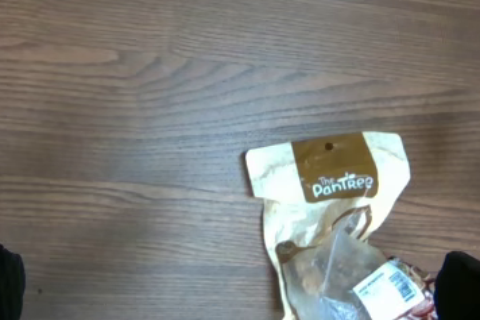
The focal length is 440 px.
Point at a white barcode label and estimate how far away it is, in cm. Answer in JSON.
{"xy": [388, 292], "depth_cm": 36.8}
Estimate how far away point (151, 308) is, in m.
0.392
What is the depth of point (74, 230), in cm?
39.0
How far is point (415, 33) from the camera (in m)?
0.480
